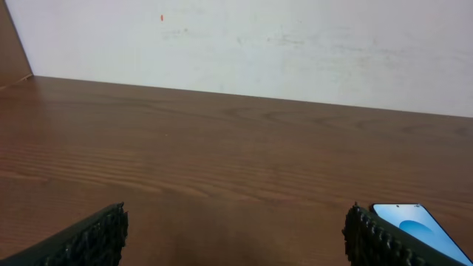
approach-axis distance from fingertips to the phone: 159 mm
lateral correction for the phone: right
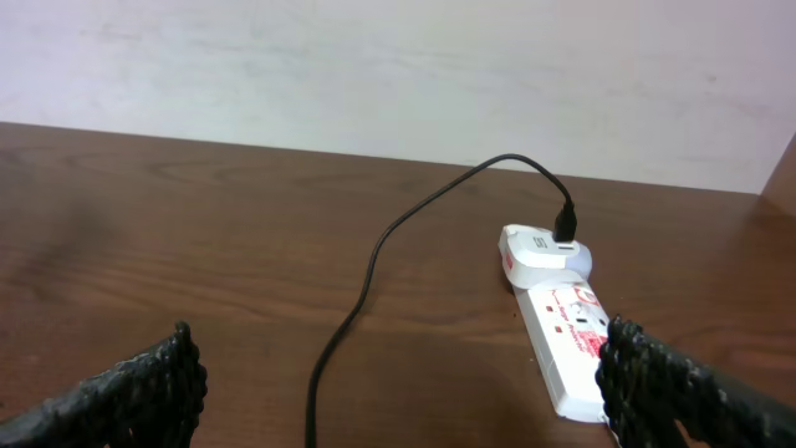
approach-axis distance from fingertips to the black plug: 239 mm
lateral correction for the white adapter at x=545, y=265: right
